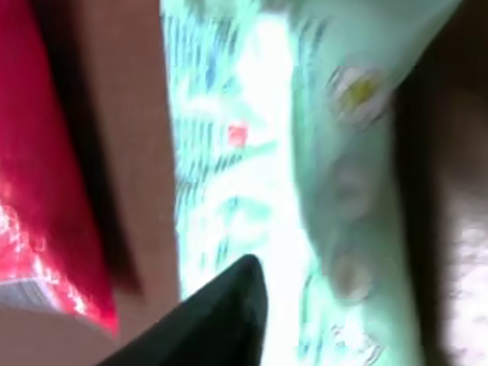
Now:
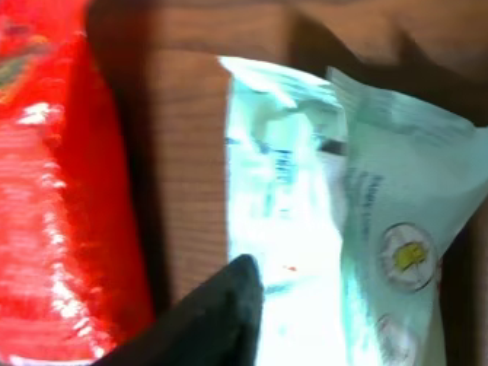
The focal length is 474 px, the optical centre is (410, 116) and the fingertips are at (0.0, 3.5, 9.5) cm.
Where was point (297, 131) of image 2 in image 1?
out of view
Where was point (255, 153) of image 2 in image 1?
[192, 26]
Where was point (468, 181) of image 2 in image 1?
[414, 22]
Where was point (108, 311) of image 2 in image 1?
[44, 225]
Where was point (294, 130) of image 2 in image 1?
out of view
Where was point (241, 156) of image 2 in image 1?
[177, 32]
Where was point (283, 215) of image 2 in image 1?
[226, 84]
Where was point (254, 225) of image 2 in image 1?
[200, 101]
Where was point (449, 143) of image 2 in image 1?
out of view
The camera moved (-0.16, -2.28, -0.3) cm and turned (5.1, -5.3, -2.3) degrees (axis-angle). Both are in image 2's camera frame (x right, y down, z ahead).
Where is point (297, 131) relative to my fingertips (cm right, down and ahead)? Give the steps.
Match in image 1: out of view, so can't triangulate
Depth ≈ 11.0 cm
Right of the camera = (x - centre x) × depth / focal length = (297 - 410) × 11.0 / 474 = -2.6 cm
Down from the camera = (y - centre y) × depth / focal length = (131 - 116) × 11.0 / 474 = 0.3 cm
Offset = (right, down, depth) - fingertips = (-2.6, 0.3, 11.0) - (0.0, 3.5, 9.5) = (-2.6, -3.2, 1.5) cm
Between the fingers? no
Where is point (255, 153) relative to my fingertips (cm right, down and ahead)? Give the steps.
Match in image 1: (192, 26)
Lens distortion: small
Without the rotation = (192, 26) rotated by (-5.1, 5.3, 2.3) degrees = (248, 64)
Parallax in y = 64 - 153 = -89 px
Pixels from centre = 64 - 116 = -52 px
Depth = (focal length × move down - pixels from centre × move ahead) / parallax = (474 × (-2.28) - (-52) × (-0.3)) / (-89) = (-1080.72 - 15.6) / (-89) = -1096.32 / (-89) = 12.3 cm
Right of the camera = (x - centre x) × depth / focal length = (255 - 410) × 12.3 / 474 = -4.0 cm
Down from the camera = (y - centre y) × depth / focal length = (153 - 116) × 12.3 / 474 = 1.0 cm
Offset = (right, down, depth) - fingertips = (-4.0, 1.0, 12.3) - (0.0, 3.5, 9.5) = (-4.0, -2.5, 2.8) cm
Between the fingers? no
